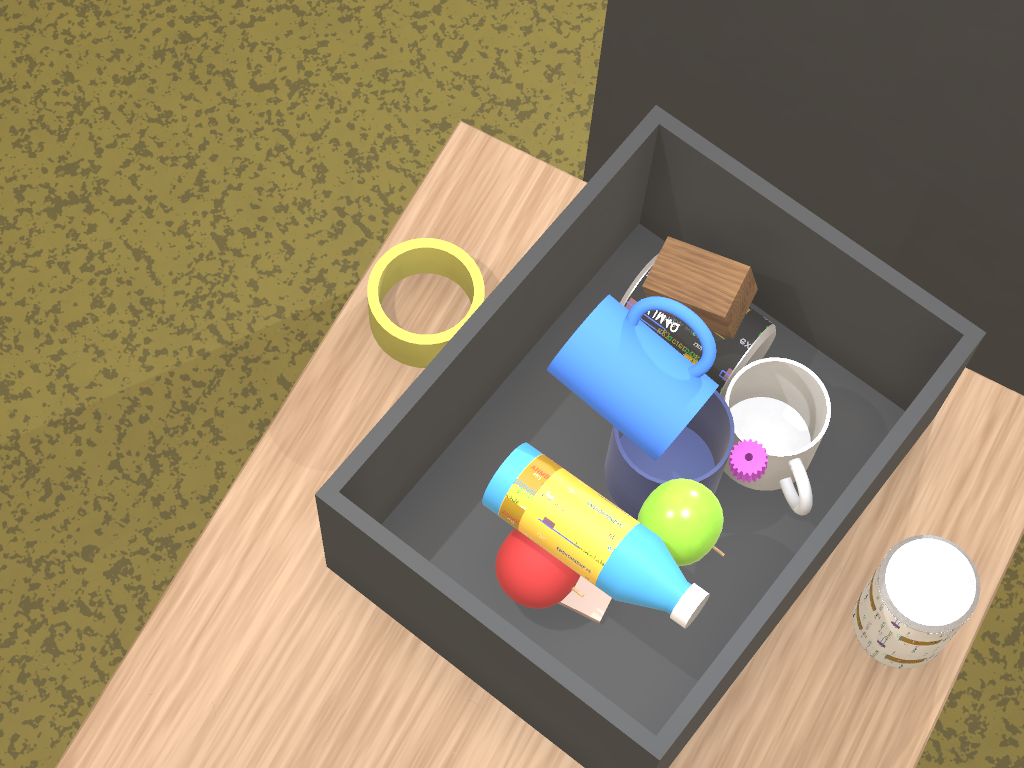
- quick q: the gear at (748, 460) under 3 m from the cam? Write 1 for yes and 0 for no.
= 1
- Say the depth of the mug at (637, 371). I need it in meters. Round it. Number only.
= 1.5
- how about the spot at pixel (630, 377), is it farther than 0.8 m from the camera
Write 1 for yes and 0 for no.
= 1
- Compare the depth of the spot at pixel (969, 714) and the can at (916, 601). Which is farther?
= spot at pixel (969, 714)
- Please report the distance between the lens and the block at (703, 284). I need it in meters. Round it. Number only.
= 1.6
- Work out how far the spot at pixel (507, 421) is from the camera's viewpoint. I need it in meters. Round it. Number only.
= 1.7
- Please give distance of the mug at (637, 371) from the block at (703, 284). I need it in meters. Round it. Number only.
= 0.1
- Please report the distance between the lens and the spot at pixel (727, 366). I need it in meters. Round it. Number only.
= 1.6
